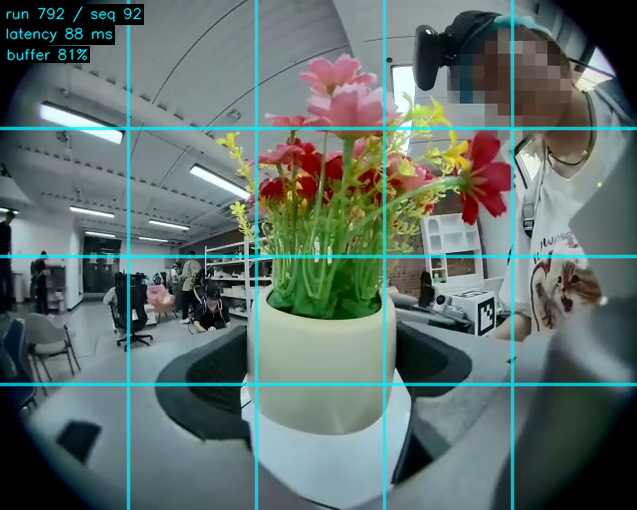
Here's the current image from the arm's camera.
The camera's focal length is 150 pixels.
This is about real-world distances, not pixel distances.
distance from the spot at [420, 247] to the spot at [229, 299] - 4.82 meters
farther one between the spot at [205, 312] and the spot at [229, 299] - The spot at [229, 299]
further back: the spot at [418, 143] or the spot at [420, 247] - The spot at [420, 247]
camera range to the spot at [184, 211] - 3.40 meters
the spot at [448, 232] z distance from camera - 2.21 meters
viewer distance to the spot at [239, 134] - 1.57 meters
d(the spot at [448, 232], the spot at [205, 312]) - 4.13 meters
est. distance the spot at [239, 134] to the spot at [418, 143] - 2.62 meters
